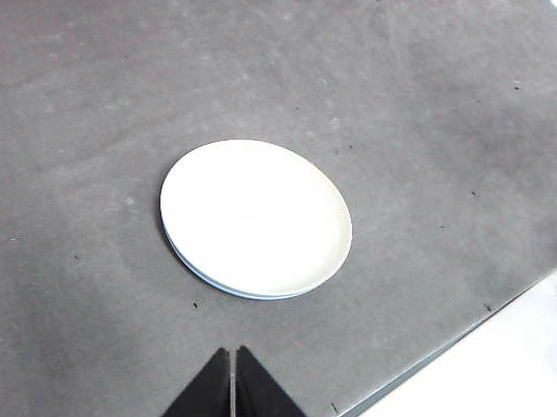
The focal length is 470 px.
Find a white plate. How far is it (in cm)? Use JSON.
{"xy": [256, 217], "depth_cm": 50.9}
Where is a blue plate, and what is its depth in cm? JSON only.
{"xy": [205, 278], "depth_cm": 46.5}
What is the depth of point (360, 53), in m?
0.70
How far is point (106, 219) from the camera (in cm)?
47.9
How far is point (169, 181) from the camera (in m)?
0.51
